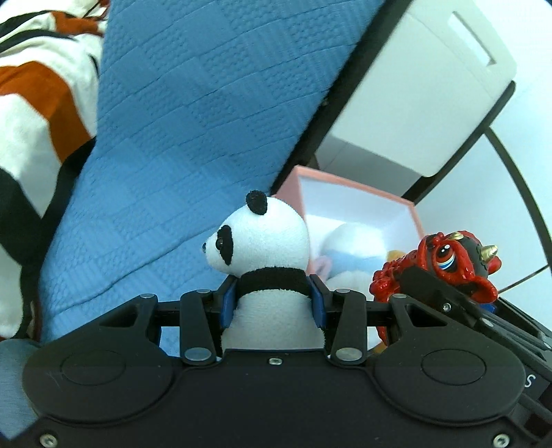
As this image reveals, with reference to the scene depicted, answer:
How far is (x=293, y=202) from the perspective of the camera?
397 mm

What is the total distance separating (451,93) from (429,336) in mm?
444

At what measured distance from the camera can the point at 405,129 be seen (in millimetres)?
392

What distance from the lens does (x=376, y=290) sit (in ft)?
0.528

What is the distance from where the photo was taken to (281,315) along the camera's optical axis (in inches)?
4.35

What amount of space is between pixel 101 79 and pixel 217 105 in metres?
0.200

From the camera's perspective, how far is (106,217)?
35.1 cm

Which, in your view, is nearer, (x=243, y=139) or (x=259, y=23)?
(x=259, y=23)

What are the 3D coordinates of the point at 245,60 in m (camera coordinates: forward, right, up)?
(0.311, -0.041, 0.216)

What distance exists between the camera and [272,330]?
0.349ft

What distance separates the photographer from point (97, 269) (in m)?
0.305

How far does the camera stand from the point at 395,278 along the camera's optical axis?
15.3 centimetres

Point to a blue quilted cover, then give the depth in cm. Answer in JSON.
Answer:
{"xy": [193, 114], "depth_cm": 37.5}

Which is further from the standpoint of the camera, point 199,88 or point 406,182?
point 406,182

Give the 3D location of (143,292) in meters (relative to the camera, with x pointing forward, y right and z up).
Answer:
(0.323, -0.187, -0.105)

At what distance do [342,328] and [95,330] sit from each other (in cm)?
7.7

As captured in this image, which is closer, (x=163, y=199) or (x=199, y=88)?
(x=199, y=88)

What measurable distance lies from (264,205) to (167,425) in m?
0.113

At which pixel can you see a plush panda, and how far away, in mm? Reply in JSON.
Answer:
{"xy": [266, 241], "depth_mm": 133}
